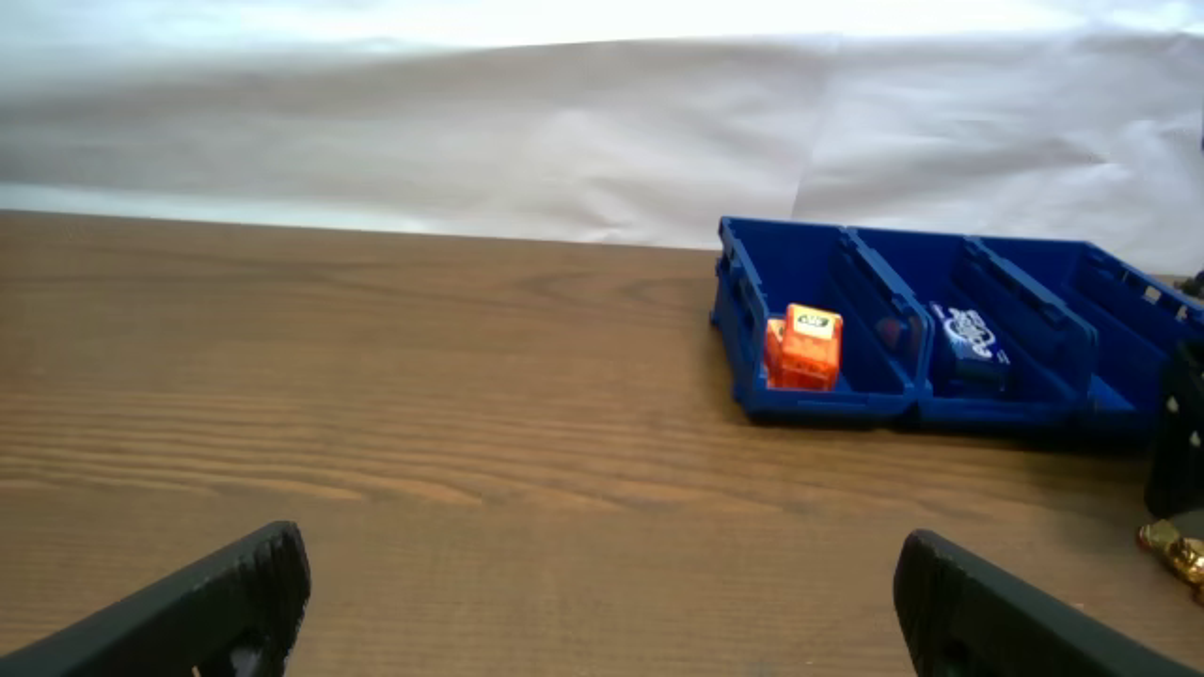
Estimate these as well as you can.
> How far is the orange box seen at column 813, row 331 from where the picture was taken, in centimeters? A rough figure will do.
40 centimeters
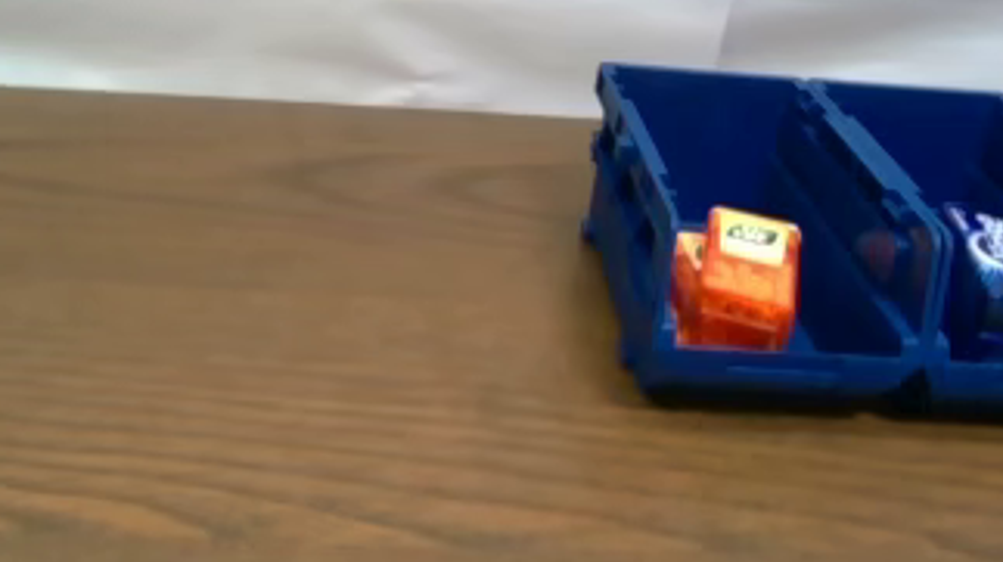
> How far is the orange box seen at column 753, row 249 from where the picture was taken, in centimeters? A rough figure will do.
40 centimeters
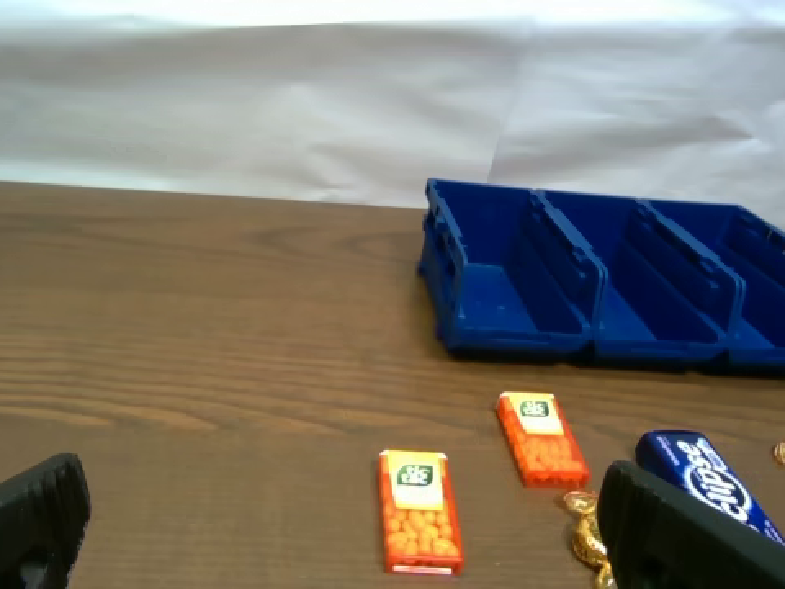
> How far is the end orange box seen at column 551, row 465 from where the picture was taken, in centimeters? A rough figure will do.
31 centimeters
